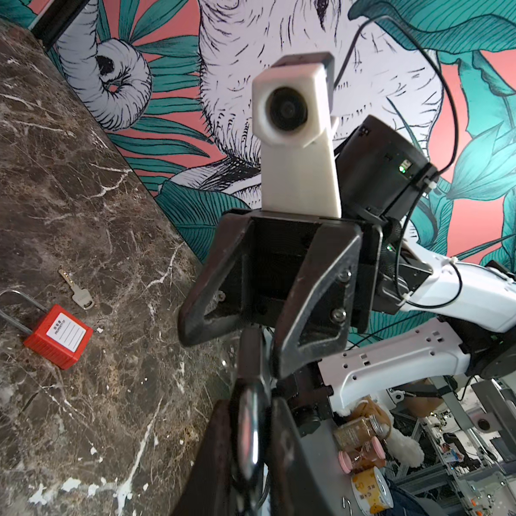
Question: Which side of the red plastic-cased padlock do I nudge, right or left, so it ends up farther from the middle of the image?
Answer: right

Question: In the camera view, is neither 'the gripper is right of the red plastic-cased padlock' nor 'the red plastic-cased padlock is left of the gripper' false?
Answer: yes

